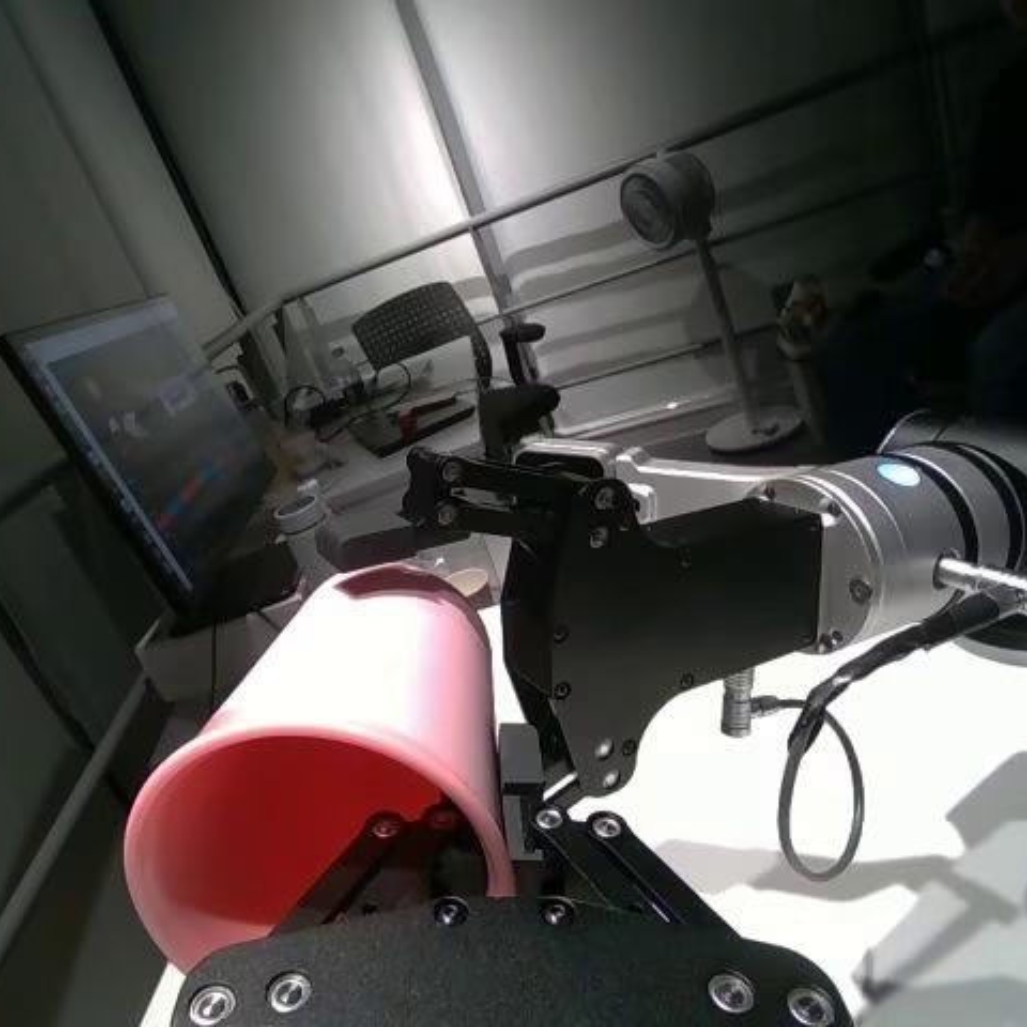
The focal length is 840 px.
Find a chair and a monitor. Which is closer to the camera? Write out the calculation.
Chair: at (420, 330), depth ≈ 281.8 cm
Monitor: at (155, 458), depth ≈ 107.8 cm
Compare the depths: 107.8 < 281.8
Answer: monitor
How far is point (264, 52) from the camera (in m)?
2.970
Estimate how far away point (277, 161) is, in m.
3.136
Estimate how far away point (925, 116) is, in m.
2.704
